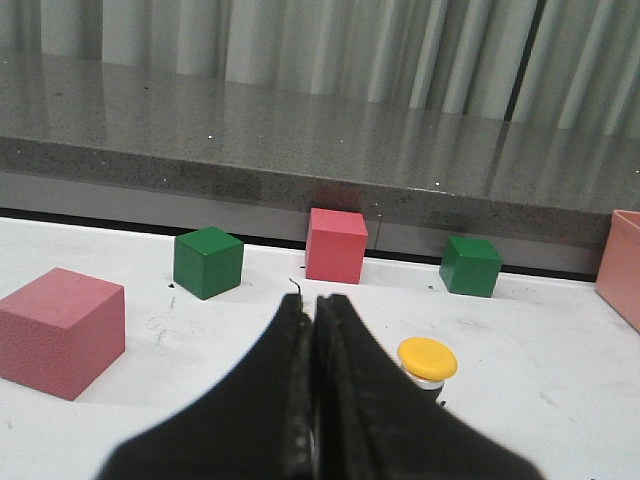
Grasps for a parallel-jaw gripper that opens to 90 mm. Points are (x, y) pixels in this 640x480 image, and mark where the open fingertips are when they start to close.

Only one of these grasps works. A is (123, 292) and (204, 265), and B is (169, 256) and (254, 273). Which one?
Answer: B

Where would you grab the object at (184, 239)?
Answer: [[166, 265], [246, 274]]

